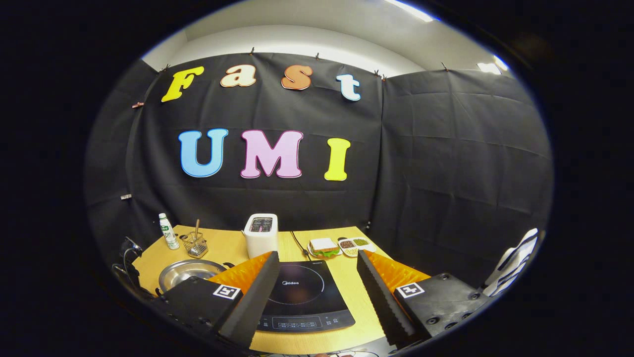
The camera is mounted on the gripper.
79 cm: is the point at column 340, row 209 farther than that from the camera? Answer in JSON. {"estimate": true}
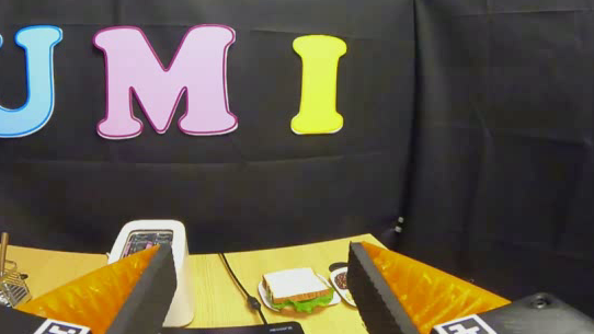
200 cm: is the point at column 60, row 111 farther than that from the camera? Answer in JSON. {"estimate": false}
